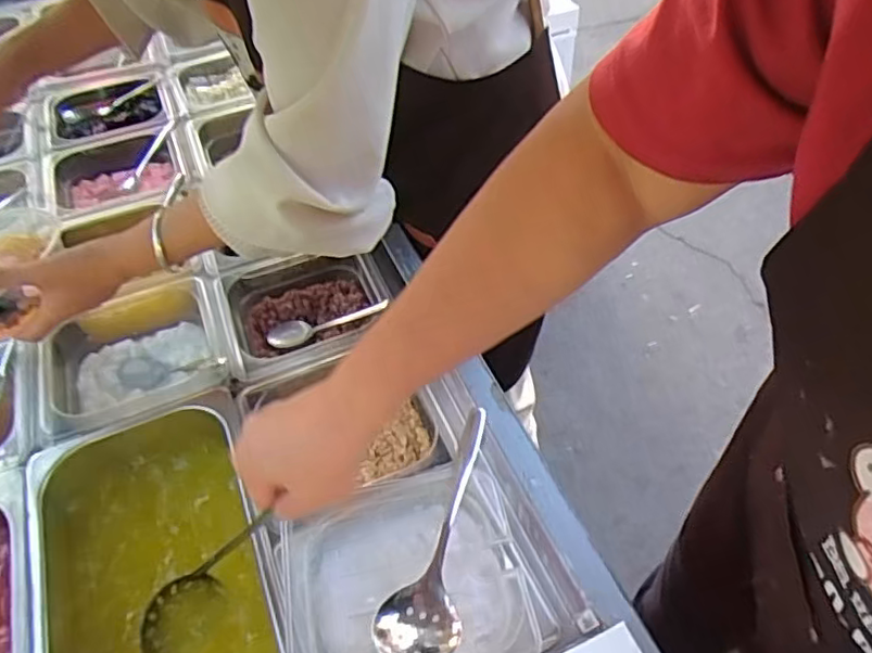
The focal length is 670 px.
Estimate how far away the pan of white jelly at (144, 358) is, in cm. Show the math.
Opposite edges: (38, 392), (223, 324)
Actual size ≈ 20.1 cm
Apparent size = √((223 − 38)² + (392 − 324)²) = 197 px
Depth = focal length × actual size ÷ apparent size = 670 × 20.1 ÷ 197 = 68.4 cm
